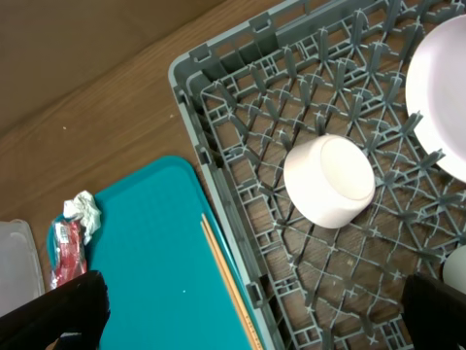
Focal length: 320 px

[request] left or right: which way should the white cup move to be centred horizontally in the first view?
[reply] left
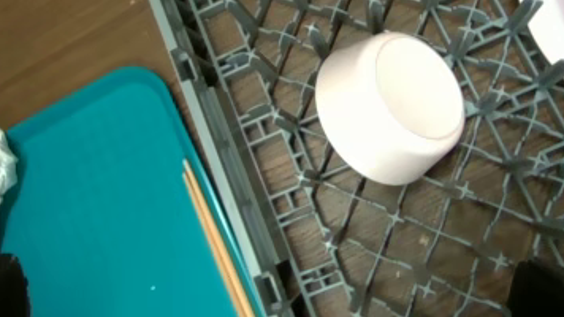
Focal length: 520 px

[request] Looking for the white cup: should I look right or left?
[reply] right
